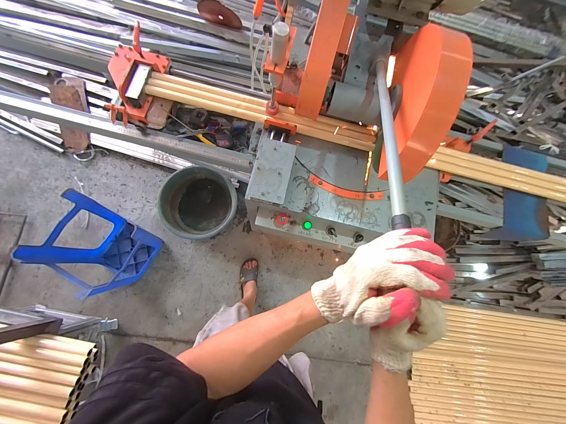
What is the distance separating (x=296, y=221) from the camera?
33.69 inches

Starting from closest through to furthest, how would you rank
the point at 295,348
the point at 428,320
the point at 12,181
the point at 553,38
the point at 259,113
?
the point at 428,320 → the point at 259,113 → the point at 295,348 → the point at 12,181 → the point at 553,38

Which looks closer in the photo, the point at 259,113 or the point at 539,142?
the point at 259,113

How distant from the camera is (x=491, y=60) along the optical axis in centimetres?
190.5

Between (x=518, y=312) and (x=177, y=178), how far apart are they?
2154 millimetres

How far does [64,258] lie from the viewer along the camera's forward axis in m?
1.092

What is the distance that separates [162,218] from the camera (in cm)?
128.8

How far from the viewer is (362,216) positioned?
2.584 ft

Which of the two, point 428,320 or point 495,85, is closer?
point 428,320

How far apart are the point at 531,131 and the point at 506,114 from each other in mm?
193

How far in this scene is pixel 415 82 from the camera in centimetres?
56.5

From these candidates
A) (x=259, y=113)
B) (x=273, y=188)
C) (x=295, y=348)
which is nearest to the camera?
(x=273, y=188)

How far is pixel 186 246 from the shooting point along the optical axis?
140.9 cm

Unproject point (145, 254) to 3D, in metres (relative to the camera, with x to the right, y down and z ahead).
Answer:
(-0.772, 0.241, 1.380)

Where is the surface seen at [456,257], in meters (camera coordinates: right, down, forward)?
(0.986, 0.262, 1.394)

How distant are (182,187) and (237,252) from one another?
0.501m

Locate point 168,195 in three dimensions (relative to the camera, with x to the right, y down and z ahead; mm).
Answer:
(-637, -94, 1362)

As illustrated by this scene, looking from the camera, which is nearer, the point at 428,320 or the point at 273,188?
the point at 428,320

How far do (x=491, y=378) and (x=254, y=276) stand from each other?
1.494m

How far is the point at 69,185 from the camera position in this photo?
1.483 meters

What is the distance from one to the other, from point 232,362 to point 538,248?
1.958 meters

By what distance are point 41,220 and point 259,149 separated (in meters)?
1.455

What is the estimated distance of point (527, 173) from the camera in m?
0.896
